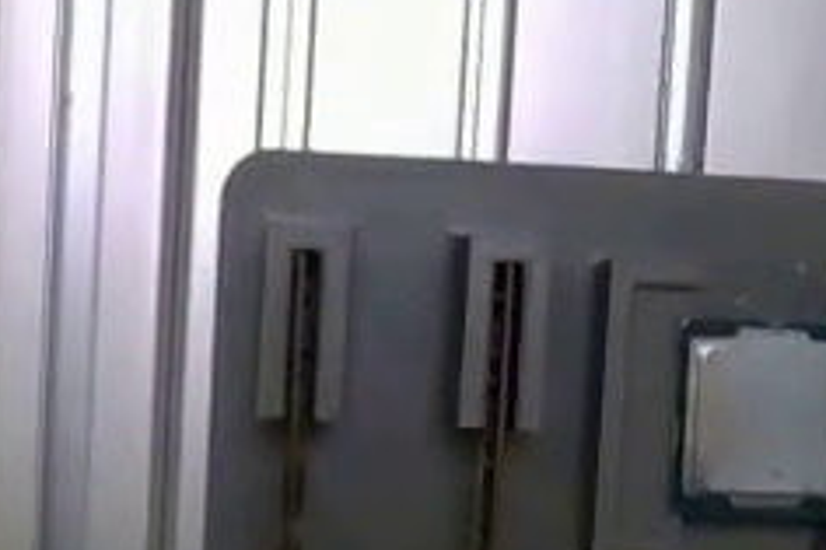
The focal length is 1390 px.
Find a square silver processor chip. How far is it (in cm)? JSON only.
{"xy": [771, 397], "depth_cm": 25.6}
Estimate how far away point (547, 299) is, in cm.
24.2
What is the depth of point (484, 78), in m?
0.270
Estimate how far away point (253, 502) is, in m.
0.265
